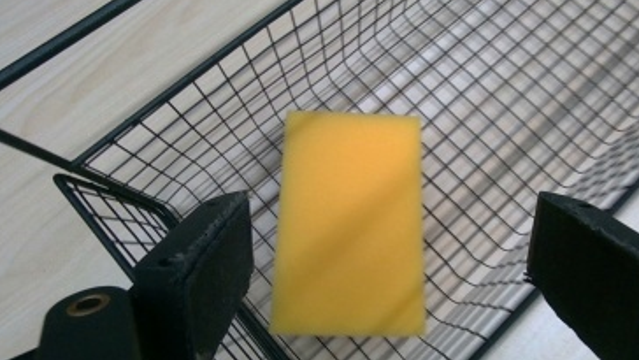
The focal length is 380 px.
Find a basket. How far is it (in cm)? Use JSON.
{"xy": [559, 74], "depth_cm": 23.5}
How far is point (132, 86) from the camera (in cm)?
23.1
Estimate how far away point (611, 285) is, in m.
0.07
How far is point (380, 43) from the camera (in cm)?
23.8
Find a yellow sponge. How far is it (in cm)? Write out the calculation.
Position in the image: (348, 248)
Edge pixels: (347, 115), (347, 334)
Size in pixels = 334 − 115 = 219 px
Real size ≈ 10.1 cm
Distance from the camera = focal length × real size ÷ size in pixels = 380 × 10.1 ÷ 219 = 17.5 cm
